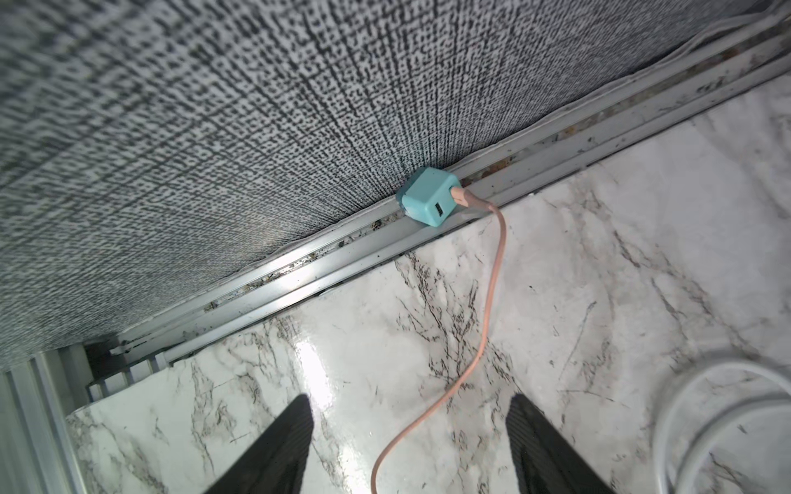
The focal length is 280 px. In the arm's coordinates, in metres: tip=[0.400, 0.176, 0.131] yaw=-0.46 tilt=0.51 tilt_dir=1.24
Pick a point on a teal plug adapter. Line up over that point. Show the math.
Teal plug adapter: at (430, 196)
Where the gripper would land: (416, 325)
Offset right in the picture ≈ 0.012 m
Offset up in the picture ≈ 0.094 m
Picture right, in the arm's axes = (cos(yaw), sin(yaw)) = (cos(-0.46), sin(-0.46)) = (0.896, -0.444)
Picture up, in the arm's axes = (-sin(yaw), cos(yaw)) = (0.444, 0.896)
Move = offset right × picture right + offset up × picture up = 0.012 × (0.896, -0.444) + 0.094 × (0.444, 0.896) = (0.052, 0.079) m
Goal = tip + move = (0.400, 0.176) + (0.052, 0.079) = (0.452, 0.255) m
Distance to move = √(0.052² + 0.079²) = 0.095 m
Lined up already (within 0.02 m)? 0.095 ≥ 0.02, so no
